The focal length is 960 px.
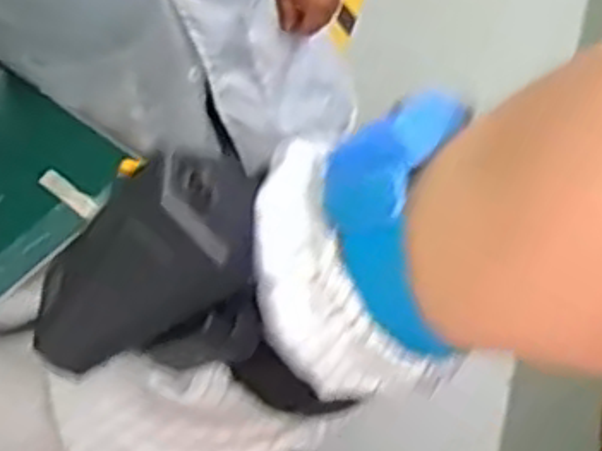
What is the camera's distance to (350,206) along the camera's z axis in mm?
237

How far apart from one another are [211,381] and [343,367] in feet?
0.134

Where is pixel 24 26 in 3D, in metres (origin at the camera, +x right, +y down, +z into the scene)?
(-0.284, -0.204, 0.984)

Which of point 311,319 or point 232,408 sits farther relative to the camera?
point 232,408

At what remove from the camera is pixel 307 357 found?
236 mm

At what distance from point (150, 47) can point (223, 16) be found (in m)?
0.079

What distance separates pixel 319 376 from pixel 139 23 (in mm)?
757

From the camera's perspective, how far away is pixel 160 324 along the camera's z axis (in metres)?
0.235

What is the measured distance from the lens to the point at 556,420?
1.511 meters

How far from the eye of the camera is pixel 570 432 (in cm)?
149.5

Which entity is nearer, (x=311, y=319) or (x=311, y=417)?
(x=311, y=319)

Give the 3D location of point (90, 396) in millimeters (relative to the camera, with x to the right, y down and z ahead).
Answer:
(-60, 49, 273)

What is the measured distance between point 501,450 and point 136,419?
1.327 metres

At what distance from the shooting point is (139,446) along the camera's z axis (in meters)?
0.272

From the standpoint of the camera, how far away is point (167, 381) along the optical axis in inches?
10.10

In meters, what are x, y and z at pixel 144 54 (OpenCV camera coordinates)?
(-0.157, -0.172, 0.963)

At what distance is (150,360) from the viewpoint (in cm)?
25.4

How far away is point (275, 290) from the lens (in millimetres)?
234

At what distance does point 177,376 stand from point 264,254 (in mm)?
45

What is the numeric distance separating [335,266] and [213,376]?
0.049 meters
